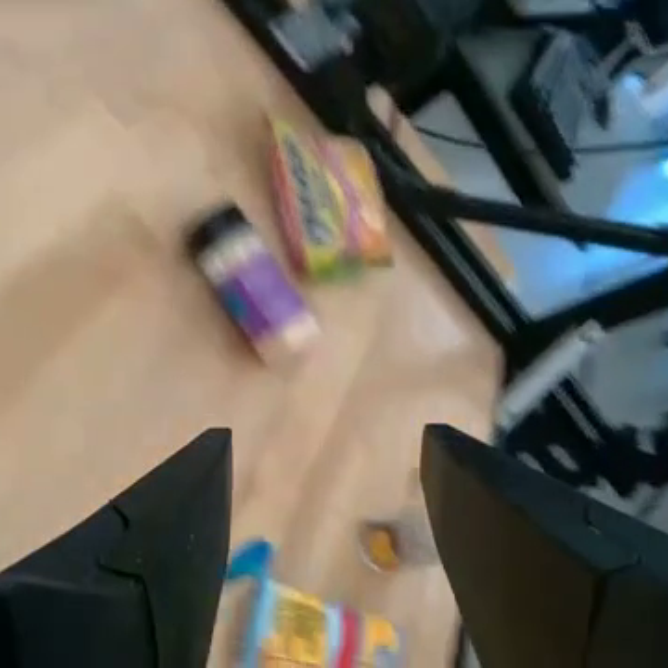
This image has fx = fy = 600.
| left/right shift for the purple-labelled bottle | 16 mm left |
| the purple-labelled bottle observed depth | 403 mm |
